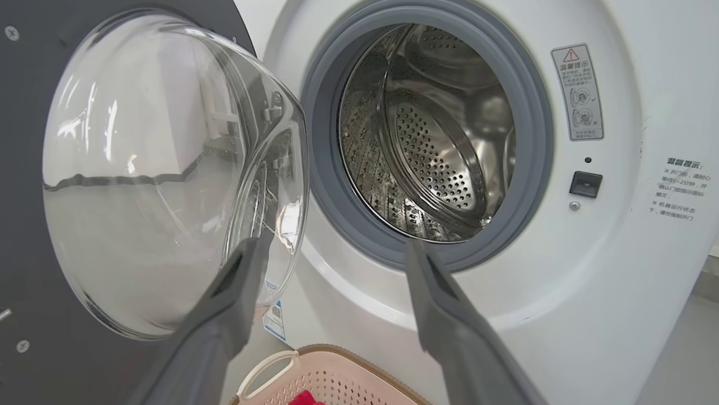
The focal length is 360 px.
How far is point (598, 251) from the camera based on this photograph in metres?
0.342

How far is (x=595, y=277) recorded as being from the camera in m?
0.338

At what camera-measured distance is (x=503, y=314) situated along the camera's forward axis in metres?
0.419

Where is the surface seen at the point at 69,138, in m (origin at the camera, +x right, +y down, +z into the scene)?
(-0.170, -0.037, 0.189)

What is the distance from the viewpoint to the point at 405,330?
1.615ft

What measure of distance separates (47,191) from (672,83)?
414 millimetres

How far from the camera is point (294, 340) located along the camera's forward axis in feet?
2.222

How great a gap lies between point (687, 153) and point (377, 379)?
43.8 cm

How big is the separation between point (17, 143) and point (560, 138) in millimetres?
393

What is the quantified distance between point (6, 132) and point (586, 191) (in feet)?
1.360

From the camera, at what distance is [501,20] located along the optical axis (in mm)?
324

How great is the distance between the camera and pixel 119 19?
20.8 centimetres

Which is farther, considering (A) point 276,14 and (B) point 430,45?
(B) point 430,45

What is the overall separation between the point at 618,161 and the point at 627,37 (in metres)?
0.098

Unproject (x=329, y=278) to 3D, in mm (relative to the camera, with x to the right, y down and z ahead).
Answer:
(-50, 117, 560)

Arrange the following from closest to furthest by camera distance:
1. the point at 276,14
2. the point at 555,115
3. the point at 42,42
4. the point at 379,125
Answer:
1. the point at 42,42
2. the point at 555,115
3. the point at 276,14
4. the point at 379,125

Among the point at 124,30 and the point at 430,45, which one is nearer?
the point at 124,30

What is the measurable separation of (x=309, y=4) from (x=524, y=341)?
0.452m

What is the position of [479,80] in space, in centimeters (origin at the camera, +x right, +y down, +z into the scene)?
(20.9, -21.7, 64.9)

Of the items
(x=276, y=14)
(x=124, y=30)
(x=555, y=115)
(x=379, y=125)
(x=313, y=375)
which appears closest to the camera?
(x=124, y=30)

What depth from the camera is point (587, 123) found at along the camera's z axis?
31.7 cm

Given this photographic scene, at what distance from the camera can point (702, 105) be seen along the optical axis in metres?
0.260
